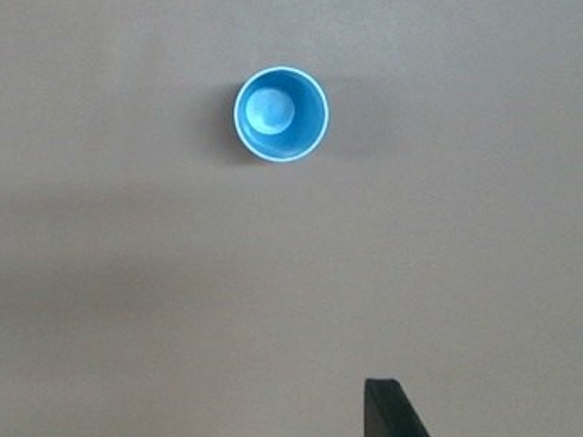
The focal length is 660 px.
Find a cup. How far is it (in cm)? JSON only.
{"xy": [282, 112], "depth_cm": 63.7}
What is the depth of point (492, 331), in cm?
67.6
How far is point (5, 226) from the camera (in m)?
0.667
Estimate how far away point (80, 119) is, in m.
0.655
